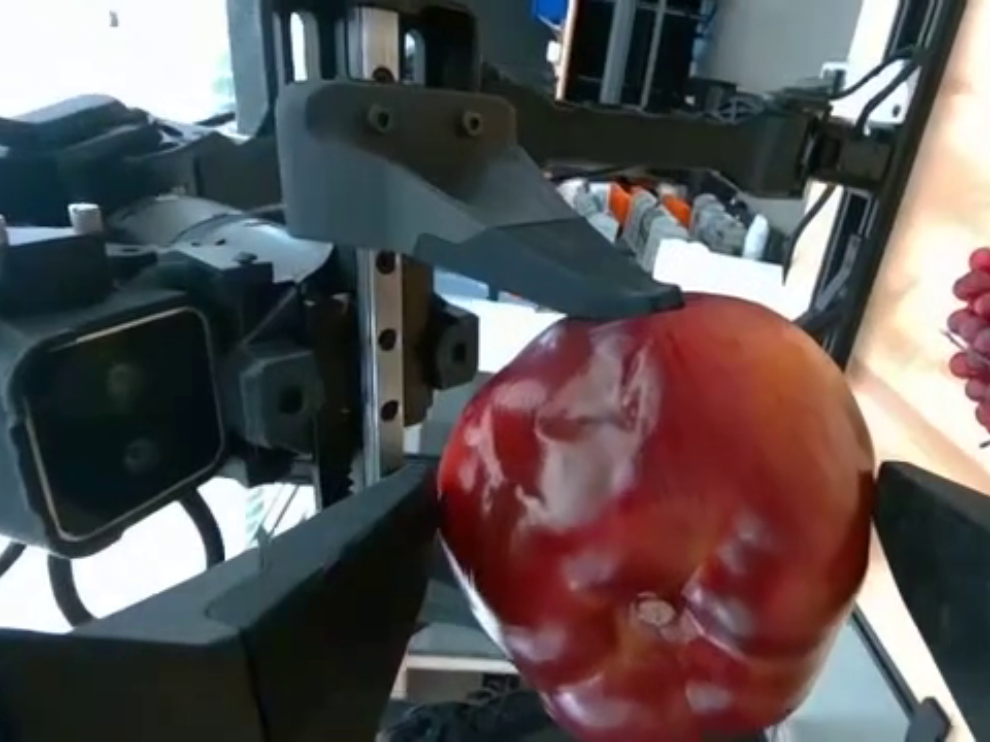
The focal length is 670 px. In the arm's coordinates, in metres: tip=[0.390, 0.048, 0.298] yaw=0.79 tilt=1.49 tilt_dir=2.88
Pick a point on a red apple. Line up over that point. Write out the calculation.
Red apple: pixel (658, 456)
Where the gripper would land: (654, 488)
Gap right in the image ≈ 0.020 m
Gap up in the image ≈ -0.007 m (measured in the arm's xy plane; from this camera angle, the point appears above the landing spot)
Image right, in the arm's axes = (cos(yaw), sin(yaw)) = (cos(0.79), sin(0.79)) = (0.704, 0.710)
Image up, in the arm's axes = (-sin(yaw), cos(yaw)) = (-0.710, 0.704)
Move = gap right · image right + gap up · image up = 0.020 · (0.704, 0.710) + (-0.007) · (-0.710, 0.704) = (0.019, 0.009) m
Target = tip + move = (0.390, 0.048) + (0.019, 0.009) = (0.409, 0.057) m
Distance to move = √(0.019² + 0.009²) = 0.021 m
Lined up to begin with (within 0.02 m)? 0.021 ≥ 0.02, so no
